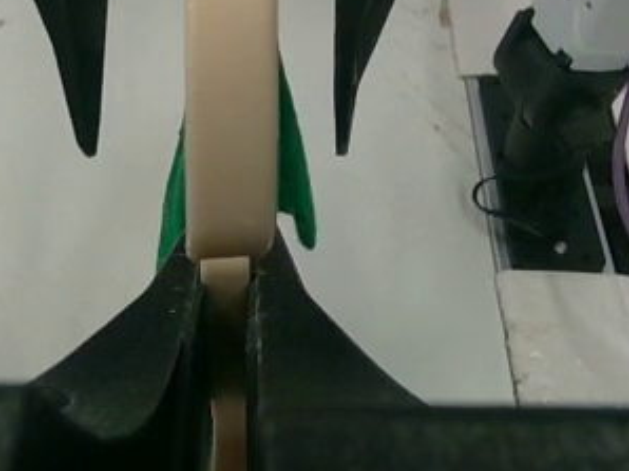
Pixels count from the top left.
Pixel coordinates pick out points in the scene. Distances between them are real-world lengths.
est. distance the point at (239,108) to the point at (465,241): 21.8 inches
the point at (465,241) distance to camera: 25.6 inches
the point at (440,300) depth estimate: 24.3 inches
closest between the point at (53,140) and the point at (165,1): The point at (53,140)
